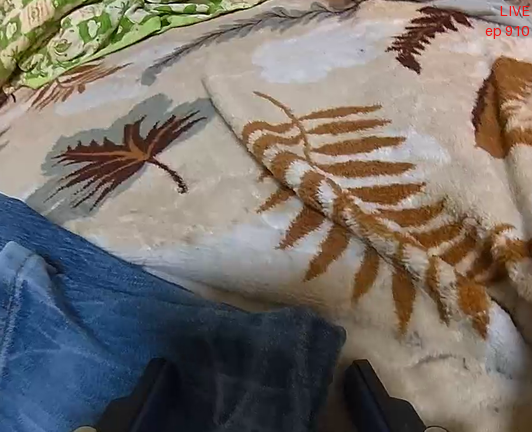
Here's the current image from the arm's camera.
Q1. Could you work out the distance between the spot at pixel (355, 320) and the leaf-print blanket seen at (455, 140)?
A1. 4.5 inches

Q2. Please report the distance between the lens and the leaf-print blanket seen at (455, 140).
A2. 6.7 inches

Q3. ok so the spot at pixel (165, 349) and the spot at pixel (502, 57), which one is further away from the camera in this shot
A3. the spot at pixel (502, 57)

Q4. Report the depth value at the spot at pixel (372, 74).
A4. 8.7 inches

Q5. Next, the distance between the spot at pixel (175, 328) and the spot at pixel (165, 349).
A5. 0.3 inches

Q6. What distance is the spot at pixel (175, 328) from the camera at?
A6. 4.0 inches

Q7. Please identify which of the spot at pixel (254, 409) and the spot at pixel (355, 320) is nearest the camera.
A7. the spot at pixel (254, 409)

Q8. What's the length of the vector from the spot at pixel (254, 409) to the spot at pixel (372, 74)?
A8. 8.4 inches

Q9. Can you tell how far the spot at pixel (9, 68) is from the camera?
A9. 14.6 inches

